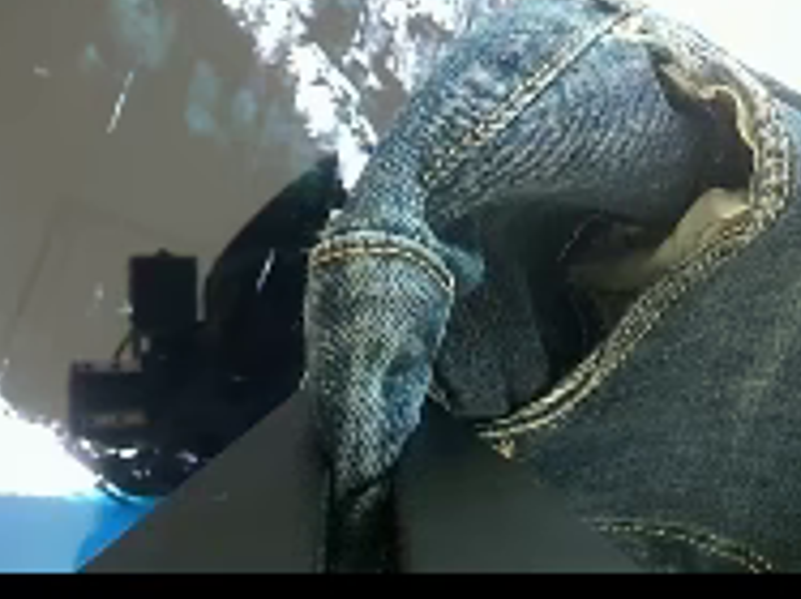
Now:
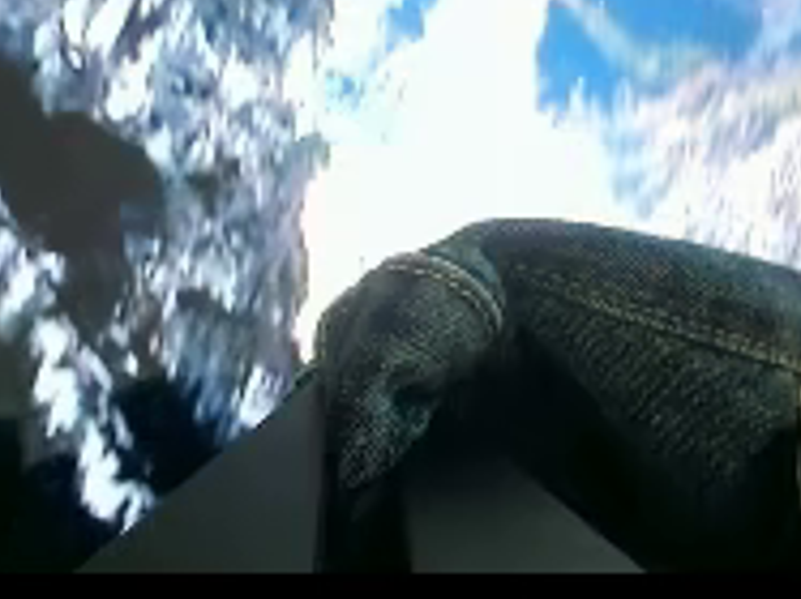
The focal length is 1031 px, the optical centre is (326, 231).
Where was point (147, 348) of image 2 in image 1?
[385, 67]
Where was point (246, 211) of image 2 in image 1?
out of view
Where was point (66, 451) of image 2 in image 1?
[327, 149]
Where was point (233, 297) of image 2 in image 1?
[452, 23]
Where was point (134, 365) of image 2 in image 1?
[375, 82]
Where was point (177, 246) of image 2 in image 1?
out of view
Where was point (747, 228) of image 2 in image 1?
out of view
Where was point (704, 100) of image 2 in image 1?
out of view
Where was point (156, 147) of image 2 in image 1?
out of view
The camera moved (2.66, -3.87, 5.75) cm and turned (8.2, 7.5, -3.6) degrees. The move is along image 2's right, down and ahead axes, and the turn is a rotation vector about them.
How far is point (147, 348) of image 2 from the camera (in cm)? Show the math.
Same point in image 1: (385, 67)
Lens distortion: small
Corrected for the turn = (385, 67) rotated by (-8.2, -7.5, 3.6) degrees = (255, 216)
Disparity in y = 216 - 348 = -132 px
Pixels from centre = 216 - 231 = -15 px
Depth = (focal length * move down - pixels from centre * move ahead) / disparity = (1031 * (-3.87) - (-15) * 5.75) / (-132) = (-3989.97 - (-86.25)) / (-132) = -3903.72 / (-132) = 29.6 cm
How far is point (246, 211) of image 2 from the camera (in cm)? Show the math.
Same point in image 1: out of view, so can't triangulate
Estimated depth: about 31.4 cm
